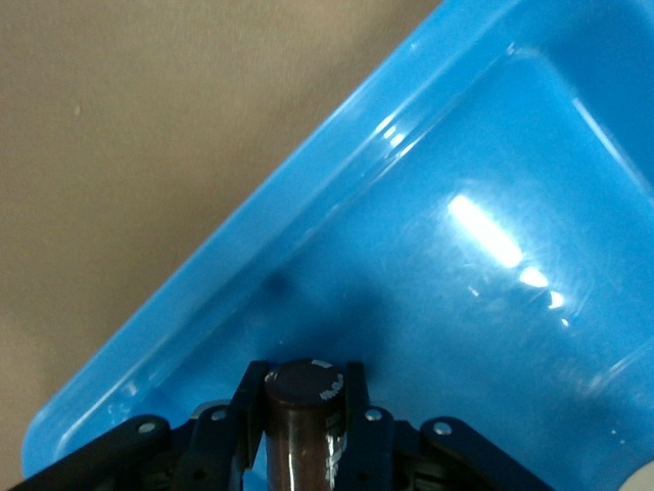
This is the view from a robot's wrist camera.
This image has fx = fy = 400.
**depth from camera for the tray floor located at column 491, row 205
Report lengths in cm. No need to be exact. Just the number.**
14

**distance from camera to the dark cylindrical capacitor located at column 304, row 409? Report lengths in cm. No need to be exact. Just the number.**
13

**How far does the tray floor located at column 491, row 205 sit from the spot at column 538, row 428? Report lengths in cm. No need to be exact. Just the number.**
10

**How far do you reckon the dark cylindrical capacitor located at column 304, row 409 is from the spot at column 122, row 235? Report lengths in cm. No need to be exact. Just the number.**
9

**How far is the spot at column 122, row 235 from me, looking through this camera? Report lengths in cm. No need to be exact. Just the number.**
15

